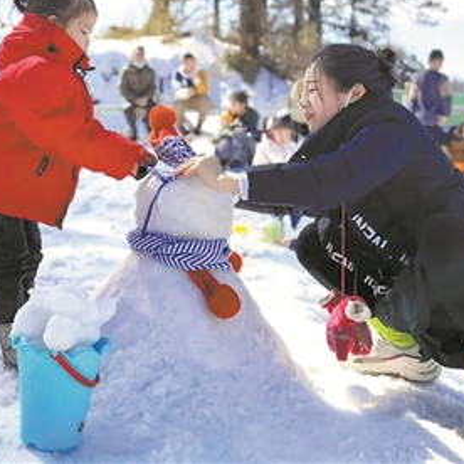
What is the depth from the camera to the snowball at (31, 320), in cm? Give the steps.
Opposite edges: (43, 292), (24, 338)
Actual span parallel to the image plane ≈ 13.3 cm
Span in pixels = √((43 - 24)² + (338 - 292)²) = 50 px
Focal length ≈ 750 px
Distance from the camera = focal length · actual span / span in pixels = 750 · 13.3 / 50 = 199.5 cm
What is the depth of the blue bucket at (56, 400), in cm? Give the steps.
Opposite edges: (62, 352), (62, 451)
Actual span parallel to the image plane ≈ 26.2 cm
Span in pixels = 451 - 352 = 99 px
Distance from the camera = focal length · actual span / span in pixels = 750 · 26.2 / 99 = 198.5 cm
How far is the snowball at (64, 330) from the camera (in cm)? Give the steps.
Opposite edges: (66, 316), (56, 350)
Actual span parallel to the image plane ≈ 9.1 cm
Span in pixels = √((66 - 56)² + (350 - 316)²) = 35 px
Distance from the camera = focal length · actual span / span in pixels = 750 · 9.1 / 35 = 195.0 cm
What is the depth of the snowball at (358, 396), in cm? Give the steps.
Opposite edges: (345, 395), (373, 395)
Actual span parallel to the image plane ≈ 9.1 cm
Span in pixels = 373 - 345 = 28 px
Distance from the camera = focal length · actual span / span in pixels = 750 · 9.1 / 28 = 243.8 cm
